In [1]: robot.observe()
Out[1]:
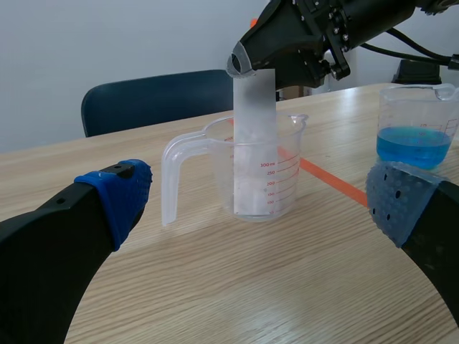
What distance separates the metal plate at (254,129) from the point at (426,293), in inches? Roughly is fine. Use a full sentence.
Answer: The Euclidean distance from the metal plate at (254,129) to the point at (426,293) measures 8 in.
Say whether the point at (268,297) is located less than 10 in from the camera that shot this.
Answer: Yes
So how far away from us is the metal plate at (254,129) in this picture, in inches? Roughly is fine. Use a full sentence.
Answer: The metal plate at (254,129) has a depth from the camera of 11 in.
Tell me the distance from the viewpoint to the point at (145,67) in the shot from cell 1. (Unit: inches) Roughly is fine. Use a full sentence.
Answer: From where the picture was taken, the point at (145,67) in the shot from cell 1 is about 48 in away.
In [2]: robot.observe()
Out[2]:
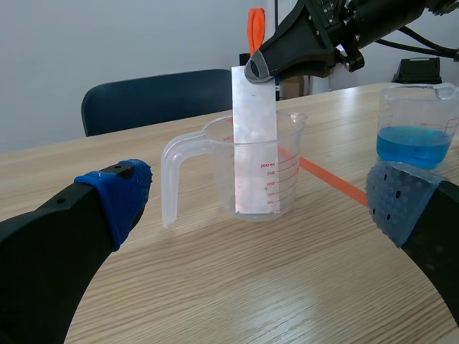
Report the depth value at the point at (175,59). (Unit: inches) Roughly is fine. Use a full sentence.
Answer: The image puts the point at (175,59) at a depth of 67 in.
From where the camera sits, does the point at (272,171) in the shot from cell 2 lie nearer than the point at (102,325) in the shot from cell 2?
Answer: No
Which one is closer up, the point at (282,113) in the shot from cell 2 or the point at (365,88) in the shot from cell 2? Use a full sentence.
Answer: Comparing the point at (282,113) in the shot from cell 2 with the point at (365,88) in the shot from cell 2, the nearer to the camera is the point at (282,113) in the shot from cell 2.
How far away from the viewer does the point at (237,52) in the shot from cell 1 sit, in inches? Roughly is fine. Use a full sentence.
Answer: The estimated depth of the point at (237,52) in the shot from cell 1 from the camera is 10 in.
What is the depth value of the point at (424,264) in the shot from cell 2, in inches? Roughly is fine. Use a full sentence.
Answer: The camera's distance to the point at (424,264) in the shot from cell 2 comes out to 4 in.
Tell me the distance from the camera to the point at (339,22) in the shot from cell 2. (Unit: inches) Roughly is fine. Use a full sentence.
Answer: The point at (339,22) in the shot from cell 2 has a depth from the camera of 9 in.
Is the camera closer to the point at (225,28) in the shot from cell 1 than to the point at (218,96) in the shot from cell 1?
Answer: No
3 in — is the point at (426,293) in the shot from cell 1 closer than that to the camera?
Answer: No
